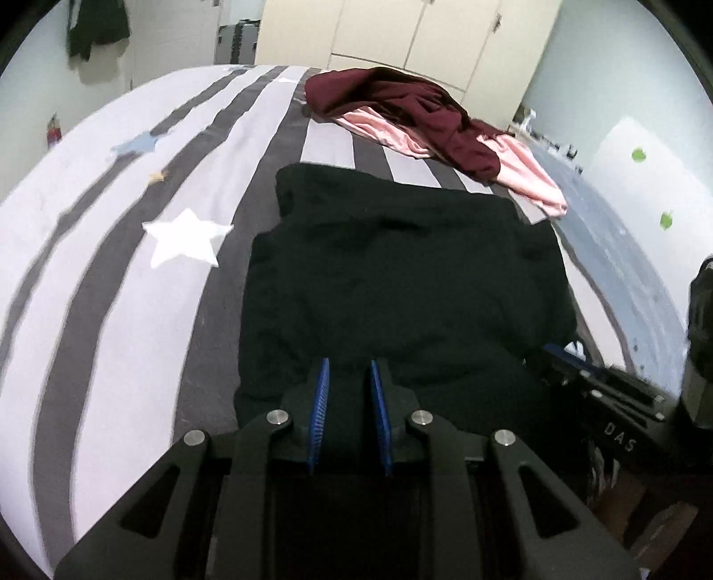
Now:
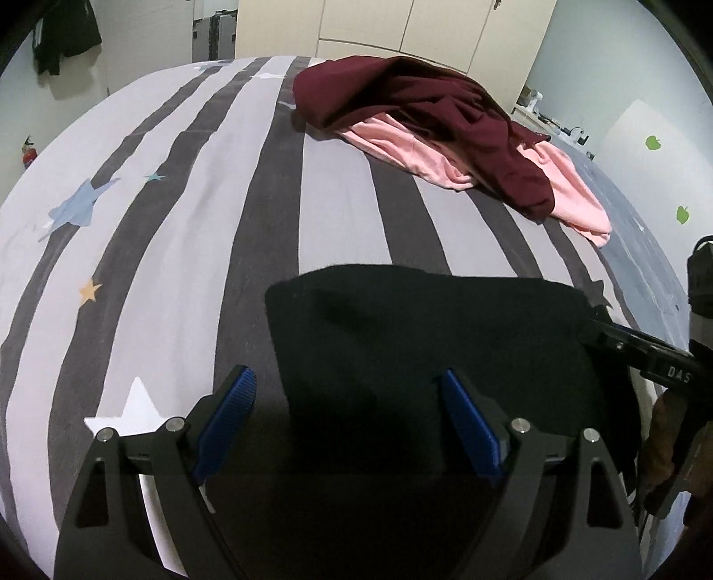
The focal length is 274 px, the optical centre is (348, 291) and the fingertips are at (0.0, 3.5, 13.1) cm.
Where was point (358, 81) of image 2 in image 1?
[351, 84]
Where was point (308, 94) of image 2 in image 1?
[314, 92]
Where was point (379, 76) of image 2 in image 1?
[365, 81]
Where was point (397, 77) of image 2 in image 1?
[377, 81]
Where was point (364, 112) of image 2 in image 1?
[353, 105]
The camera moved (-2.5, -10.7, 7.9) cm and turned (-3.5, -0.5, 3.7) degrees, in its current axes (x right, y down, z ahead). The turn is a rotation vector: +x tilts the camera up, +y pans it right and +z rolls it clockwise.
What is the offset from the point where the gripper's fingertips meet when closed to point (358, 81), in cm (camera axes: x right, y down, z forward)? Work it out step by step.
Same point in image 1: (351, 84)
Lens distortion: too large to triangulate
Depth ≈ 20.9 cm
Right of the camera ≈ 1.0 cm
Down from the camera ≈ -20.5 cm
From the fingertips = (right, down, depth) - fingertips = (1.0, -20.5, 20.9) - (0.0, 3.5, 13.1) = (1.0, -24.0, 7.8) cm
Between the fingers? no
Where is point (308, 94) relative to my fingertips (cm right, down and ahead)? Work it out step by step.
Same point in image 1: (314, 92)
Lens distortion: too large to triangulate
Depth ≈ 22.8 cm
Right of the camera ≈ -4.1 cm
Down from the camera ≈ -20.4 cm
From the fingertips = (right, down, depth) - fingertips = (-4.1, -20.4, 22.8) - (0.0, 3.5, 13.1) = (-4.1, -23.9, 9.7) cm
Between the fingers? no
